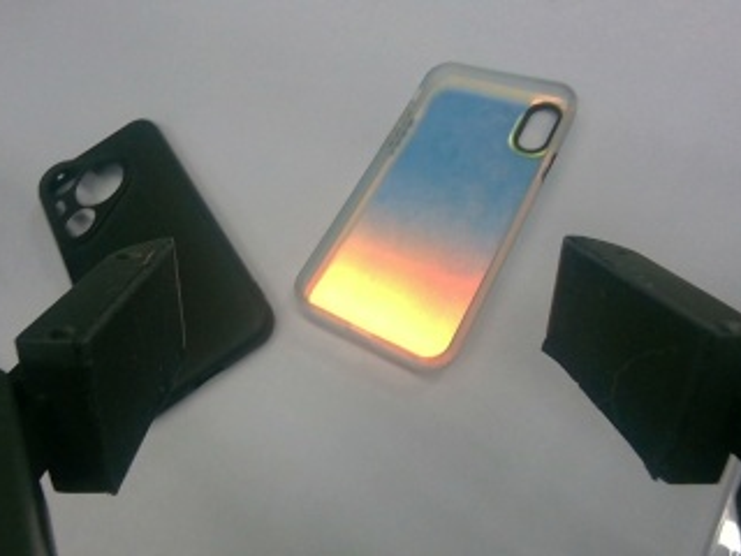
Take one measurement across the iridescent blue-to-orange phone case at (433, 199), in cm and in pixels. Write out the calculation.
Physical size ≈ 7.6 cm
Opposite edges: (371, 167), (513, 240)
Apparent size = √((513 − 371)² + (240 − 167)²) = 160 px
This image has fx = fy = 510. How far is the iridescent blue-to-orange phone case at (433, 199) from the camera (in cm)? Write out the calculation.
Distance = focal length × physical size / apparent size = 510 × 7.6 / 160 = 24.2 cm
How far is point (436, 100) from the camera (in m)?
0.257
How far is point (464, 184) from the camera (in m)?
0.230
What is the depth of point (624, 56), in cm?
24.0
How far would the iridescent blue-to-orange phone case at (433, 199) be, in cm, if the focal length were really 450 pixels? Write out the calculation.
Distance = focal length × physical size / apparent size = 450 × 7.6 / 160 = 21.4 cm
